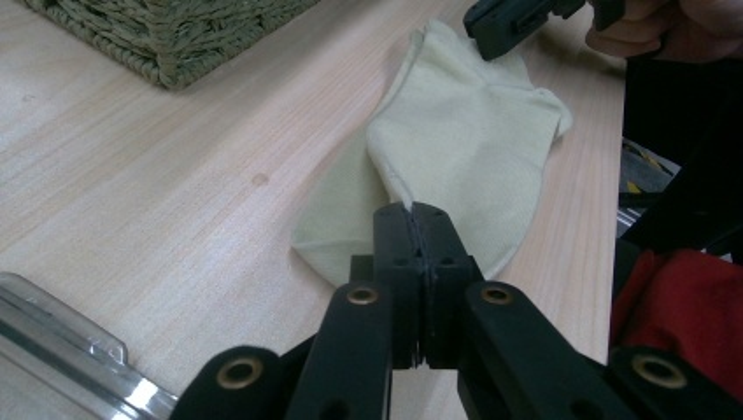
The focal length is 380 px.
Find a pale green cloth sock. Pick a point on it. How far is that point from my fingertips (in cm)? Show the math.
Where the fingertips would meet: at (404, 235), depth ≈ 11.4 cm
Pale green cloth sock: at (447, 151), depth ≈ 17.7 cm
Forward = object depth - fingertip depth = 17.7 - 11.4 = 6.3 cm
Right of the fingertips ≈ 2.6 cm
Down from the fingertips ≈ -3.5 cm
Total distance = sqrt(forward^2 + right^2 + down^2) = sqrt(6.3^2 + 2.6^2 + (-3.5)^2) = 7.7 cm
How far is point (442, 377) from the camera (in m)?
0.123
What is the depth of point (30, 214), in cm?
11.3
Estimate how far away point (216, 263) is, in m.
0.122
